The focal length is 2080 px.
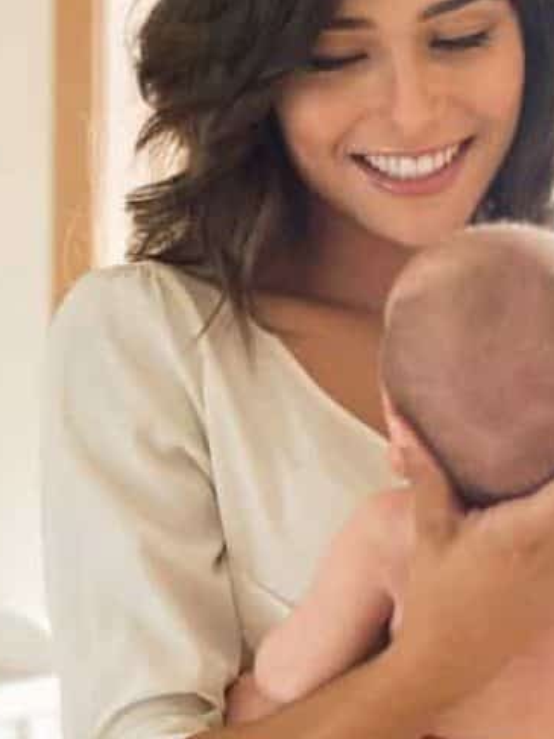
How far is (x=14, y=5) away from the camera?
3.49 meters

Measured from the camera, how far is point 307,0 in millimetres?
1234

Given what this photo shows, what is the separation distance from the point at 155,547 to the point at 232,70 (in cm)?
30

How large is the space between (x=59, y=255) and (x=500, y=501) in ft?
7.77

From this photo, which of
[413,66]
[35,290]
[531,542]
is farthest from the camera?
[35,290]

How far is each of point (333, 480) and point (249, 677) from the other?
5.0 inches

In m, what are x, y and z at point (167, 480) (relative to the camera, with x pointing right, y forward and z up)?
(-0.06, 1.21, -0.06)

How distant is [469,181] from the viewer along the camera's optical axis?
50.9 inches

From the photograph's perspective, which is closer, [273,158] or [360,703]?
[360,703]

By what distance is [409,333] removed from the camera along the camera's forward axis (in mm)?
1119

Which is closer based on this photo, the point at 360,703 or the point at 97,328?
the point at 360,703

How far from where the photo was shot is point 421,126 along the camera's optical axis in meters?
1.24

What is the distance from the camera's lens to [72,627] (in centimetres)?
120

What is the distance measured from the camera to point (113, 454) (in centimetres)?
121

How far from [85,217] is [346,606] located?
212 centimetres

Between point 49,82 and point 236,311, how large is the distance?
7.39ft

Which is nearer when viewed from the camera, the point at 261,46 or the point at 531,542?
the point at 531,542

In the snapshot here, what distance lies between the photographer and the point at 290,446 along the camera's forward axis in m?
1.24

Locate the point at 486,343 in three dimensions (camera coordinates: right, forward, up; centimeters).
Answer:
(11, 109, 1)

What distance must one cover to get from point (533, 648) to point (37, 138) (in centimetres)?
245

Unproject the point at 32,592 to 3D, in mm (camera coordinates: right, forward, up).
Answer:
(-418, 3551, -381)

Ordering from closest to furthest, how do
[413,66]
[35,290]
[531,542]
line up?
[531,542] < [413,66] < [35,290]

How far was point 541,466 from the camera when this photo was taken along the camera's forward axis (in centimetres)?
109
